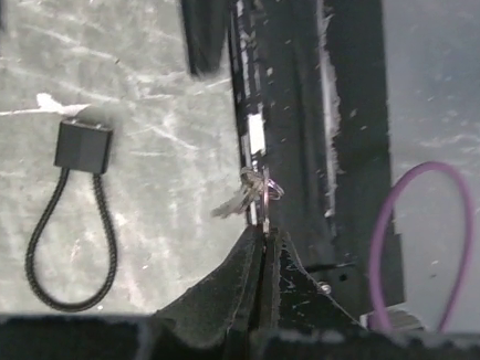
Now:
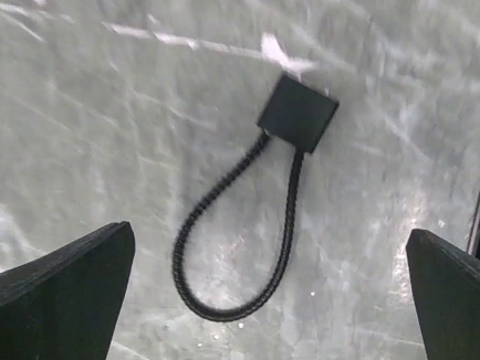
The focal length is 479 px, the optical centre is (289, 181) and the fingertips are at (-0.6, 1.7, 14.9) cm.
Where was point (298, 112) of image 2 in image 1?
[81, 148]
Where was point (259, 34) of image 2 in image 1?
[33, 95]
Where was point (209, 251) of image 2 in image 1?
[55, 264]
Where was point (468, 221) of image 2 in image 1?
[237, 181]
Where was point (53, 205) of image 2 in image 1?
out of view
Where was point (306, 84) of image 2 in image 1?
[82, 124]
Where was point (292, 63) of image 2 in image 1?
[67, 109]
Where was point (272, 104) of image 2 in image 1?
[60, 147]
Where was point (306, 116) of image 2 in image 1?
[88, 149]
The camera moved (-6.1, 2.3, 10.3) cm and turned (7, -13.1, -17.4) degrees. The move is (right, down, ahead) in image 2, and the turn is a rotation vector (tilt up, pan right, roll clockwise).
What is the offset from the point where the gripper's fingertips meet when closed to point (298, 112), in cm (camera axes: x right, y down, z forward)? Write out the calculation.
Match in image 1: (81, 148)
Lens distortion: small
With the camera's turn undone = (81, 148) rotated by (-7, 13.1, 17.4) degrees = (210, 166)
Disparity in x = 210 - 298 = -88 px
Pixels from centre = 210 - 289 = -79 px
Depth = (focal length × move right - pixels from centre × move ahead) / disparity = (479 × (-6.1) - (-79) × 10.3) / (-88) = (-2921.9 - (-813.7)) / (-88) = -2108.2 / (-88) = 24.0 cm
Right of the camera = (x - centre x) × depth / focal length = (298 - 289) × 24.0 / 479 = 0.5 cm
Down from the camera = (y - centre y) × depth / focal length = (112 - 181) × 24.0 / 479 = -3.5 cm
From the fingertips = (right, down, depth) - fingertips = (0.5, -3.5, 24.0) - (-0.6, 1.7, 14.9) = (1.1, -5.2, 9.1) cm
Between the fingers? no
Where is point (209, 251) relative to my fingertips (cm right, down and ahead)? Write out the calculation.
Match in image 1: (55, 264)
Lens distortion: small
With the camera's turn undone = (55, 264) rotated by (-7, 13.1, 17.4) degrees = (153, 261)
Disparity in x = 153 - 209 = -56 px
Pixels from centre = 153 - 289 = -136 px
Depth = (focal length × move right - pixels from centre × move ahead) / disparity = (479 × (-6.1) - (-136) × 10.3) / (-56) = (-2921.9 - (-1400.8)) / (-56) = -1521.1 / (-56) = 27.2 cm
Right of the camera = (x - centre x) × depth / focal length = (209 - 289) × 27.2 / 479 = -4.5 cm
Down from the camera = (y - centre y) × depth / focal length = (251 - 181) × 27.2 / 479 = 4.0 cm
From the fingertips = (right, down, depth) - fingertips = (-4.5, 4.0, 27.2) - (-0.6, 1.7, 14.9) = (-3.9, 2.3, 12.3) cm
Between the fingers? no
